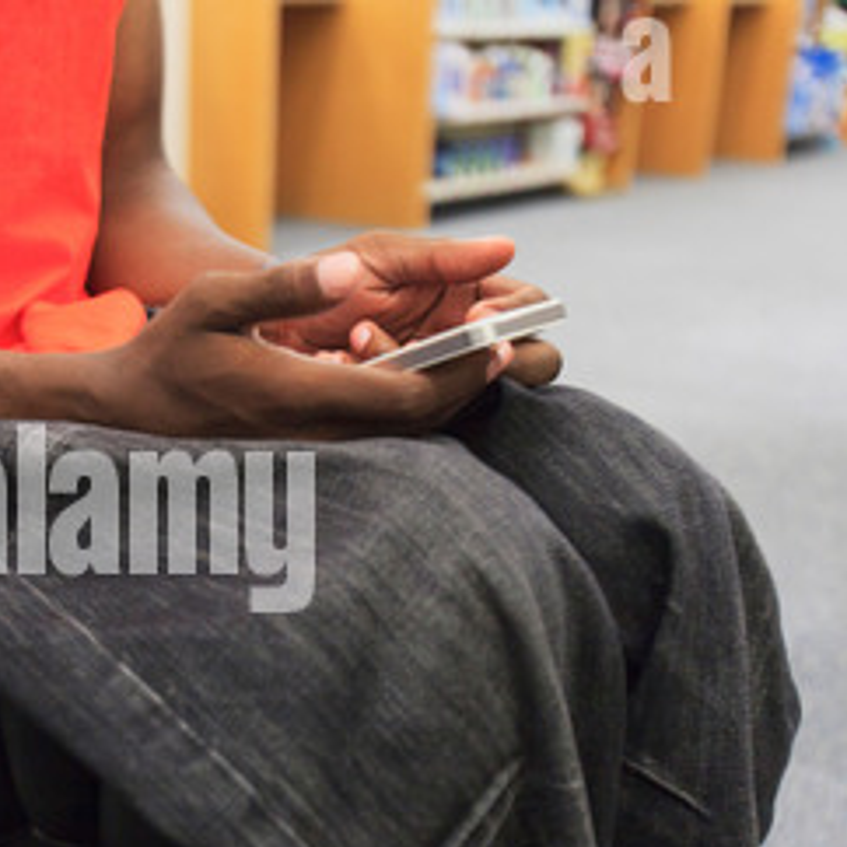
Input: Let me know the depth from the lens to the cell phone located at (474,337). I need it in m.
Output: 0.971 metres
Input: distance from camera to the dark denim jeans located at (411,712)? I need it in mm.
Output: 893 millimetres
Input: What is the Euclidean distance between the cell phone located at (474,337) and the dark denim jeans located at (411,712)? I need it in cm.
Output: 18.2 centimetres
